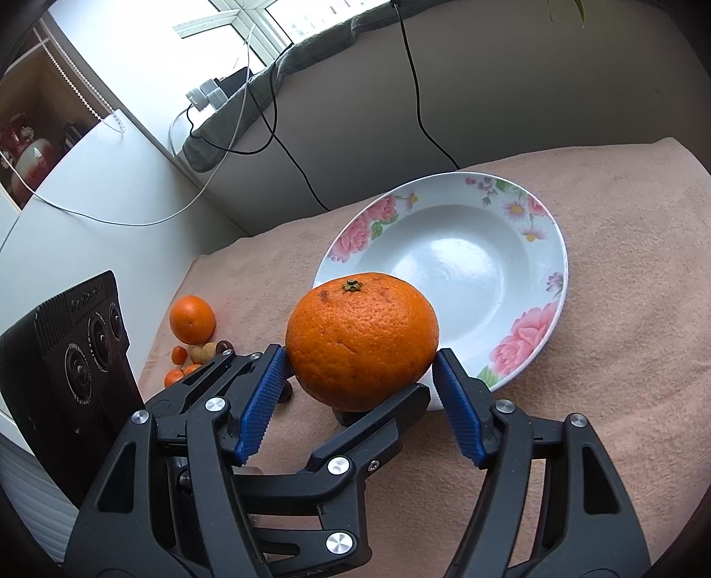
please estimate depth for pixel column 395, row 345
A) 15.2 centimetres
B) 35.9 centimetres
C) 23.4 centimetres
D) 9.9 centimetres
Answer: D) 9.9 centimetres
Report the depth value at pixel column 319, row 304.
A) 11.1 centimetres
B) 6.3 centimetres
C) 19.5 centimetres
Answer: A) 11.1 centimetres
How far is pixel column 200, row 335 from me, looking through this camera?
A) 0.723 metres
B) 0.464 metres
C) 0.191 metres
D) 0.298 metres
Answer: D) 0.298 metres
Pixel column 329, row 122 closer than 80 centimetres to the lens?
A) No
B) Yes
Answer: B) Yes
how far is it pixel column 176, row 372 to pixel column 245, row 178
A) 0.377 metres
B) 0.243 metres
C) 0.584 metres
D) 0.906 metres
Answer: A) 0.377 metres
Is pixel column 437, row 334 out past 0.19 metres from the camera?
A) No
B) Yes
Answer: A) No
